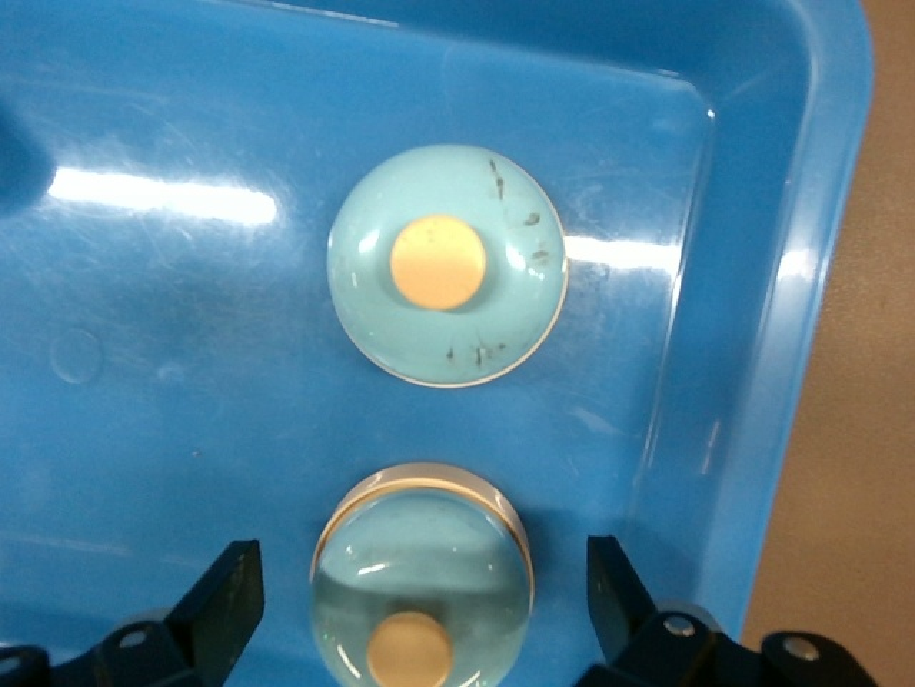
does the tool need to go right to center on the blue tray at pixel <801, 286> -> Yes.
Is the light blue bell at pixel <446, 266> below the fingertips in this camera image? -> No.
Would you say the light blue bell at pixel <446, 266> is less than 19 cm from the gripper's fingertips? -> Yes.
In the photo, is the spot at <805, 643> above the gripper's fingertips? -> No.
